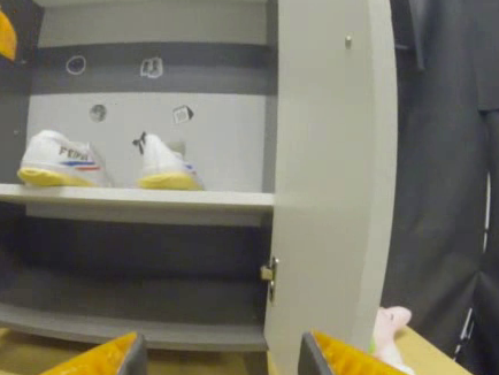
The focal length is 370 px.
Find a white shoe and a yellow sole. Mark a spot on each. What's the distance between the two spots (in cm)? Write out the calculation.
White shoe: pixel (60, 162), depth ≈ 44.0 cm
Yellow sole: pixel (167, 180), depth ≈ 44.9 cm
Difference across the image ≈ 14.2 cm
Depth difference = 44.9 - 44.0 = 0.9 cm
Total distance = √(difference across the image² + depth difference²) = √(14.2² + 0.9²) = 14.2 cm
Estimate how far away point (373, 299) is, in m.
0.20
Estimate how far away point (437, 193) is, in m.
0.93
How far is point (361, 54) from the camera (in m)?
0.20
